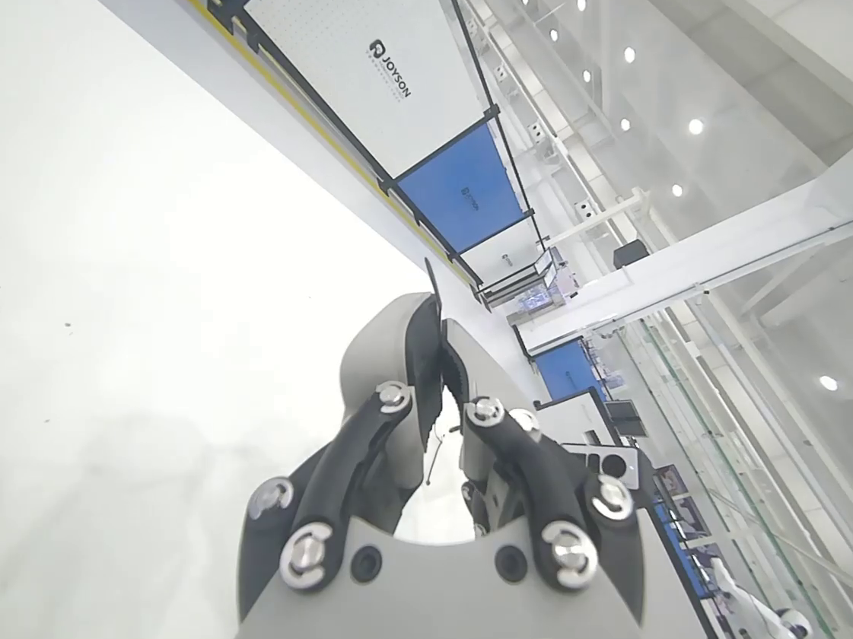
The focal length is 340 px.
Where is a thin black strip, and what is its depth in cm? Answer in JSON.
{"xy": [490, 114], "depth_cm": 226.6}
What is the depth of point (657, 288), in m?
3.221
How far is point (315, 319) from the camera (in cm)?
36.7
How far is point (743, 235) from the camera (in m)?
2.894
